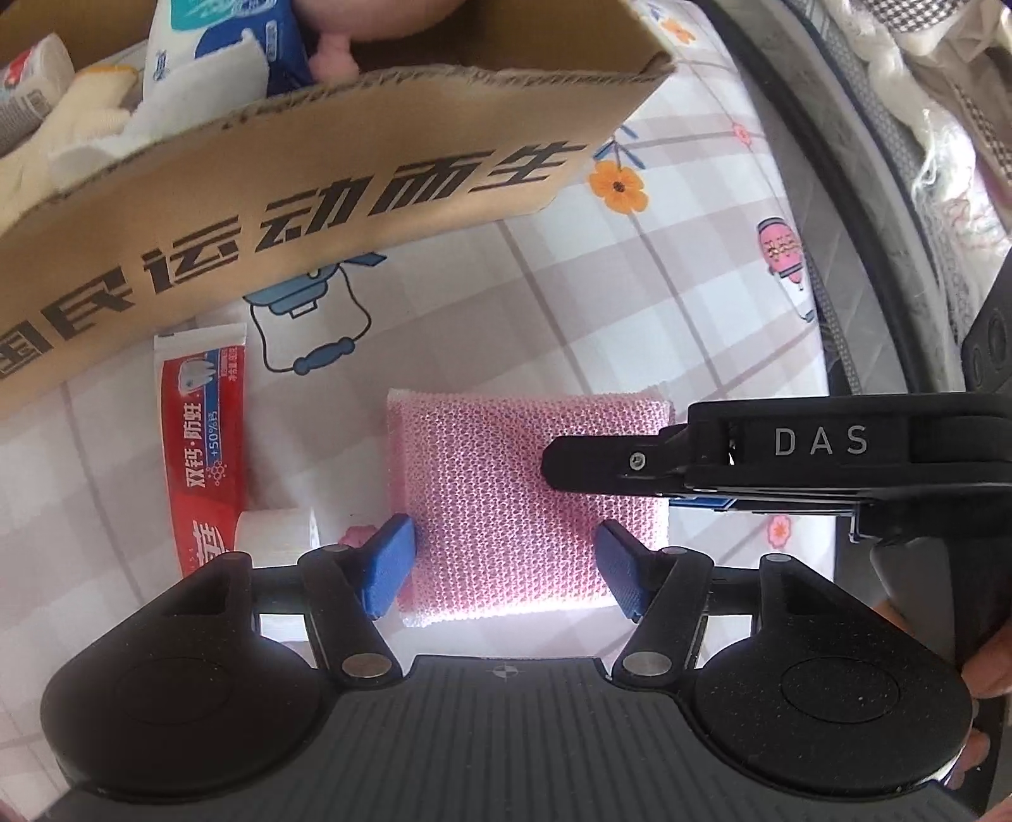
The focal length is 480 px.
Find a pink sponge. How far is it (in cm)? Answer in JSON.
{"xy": [504, 543], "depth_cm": 14.6}
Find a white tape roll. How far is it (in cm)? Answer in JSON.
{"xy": [276, 537], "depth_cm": 14.6}
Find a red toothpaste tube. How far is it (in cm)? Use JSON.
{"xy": [198, 367], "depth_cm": 15.8}
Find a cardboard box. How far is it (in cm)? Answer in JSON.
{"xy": [303, 181], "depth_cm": 11.2}
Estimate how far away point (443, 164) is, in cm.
13.6
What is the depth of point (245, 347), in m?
0.170
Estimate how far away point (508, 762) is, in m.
0.044
